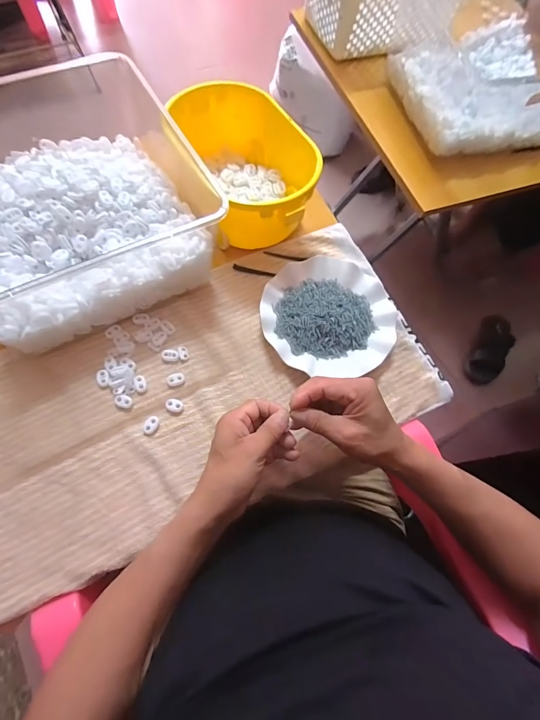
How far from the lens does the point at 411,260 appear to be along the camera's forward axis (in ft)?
4.004

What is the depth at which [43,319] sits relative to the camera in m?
0.374

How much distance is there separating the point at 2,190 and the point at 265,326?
362 mm

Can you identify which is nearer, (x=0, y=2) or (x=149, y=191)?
(x=149, y=191)

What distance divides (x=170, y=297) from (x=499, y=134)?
63.5cm

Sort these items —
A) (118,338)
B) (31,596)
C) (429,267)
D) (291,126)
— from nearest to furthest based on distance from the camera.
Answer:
(31,596) → (118,338) → (291,126) → (429,267)

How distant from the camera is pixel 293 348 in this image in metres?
0.449

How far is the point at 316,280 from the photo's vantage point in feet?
1.670

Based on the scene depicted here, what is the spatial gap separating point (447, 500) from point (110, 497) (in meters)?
0.362

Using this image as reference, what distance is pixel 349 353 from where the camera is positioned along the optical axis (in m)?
0.466

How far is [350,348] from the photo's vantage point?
0.465 m

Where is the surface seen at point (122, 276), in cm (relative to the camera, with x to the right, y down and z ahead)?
(-17.1, -9.5, 38.9)

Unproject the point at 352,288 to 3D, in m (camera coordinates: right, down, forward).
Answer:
(0.118, -0.101, 0.504)

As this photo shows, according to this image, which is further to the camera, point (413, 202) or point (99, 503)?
point (413, 202)

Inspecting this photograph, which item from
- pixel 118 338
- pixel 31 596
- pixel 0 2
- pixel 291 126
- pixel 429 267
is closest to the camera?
pixel 31 596

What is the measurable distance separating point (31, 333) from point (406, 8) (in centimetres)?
88.3

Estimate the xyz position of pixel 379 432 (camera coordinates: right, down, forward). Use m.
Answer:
(0.105, 0.071, 0.327)

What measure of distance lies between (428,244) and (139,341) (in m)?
1.096

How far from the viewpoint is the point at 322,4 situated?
71.7cm

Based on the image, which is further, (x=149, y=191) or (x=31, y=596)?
(x=149, y=191)

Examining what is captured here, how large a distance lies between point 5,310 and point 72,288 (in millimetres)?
74

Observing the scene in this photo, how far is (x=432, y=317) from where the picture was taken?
1269mm

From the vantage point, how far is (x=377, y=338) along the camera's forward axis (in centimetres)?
47.3
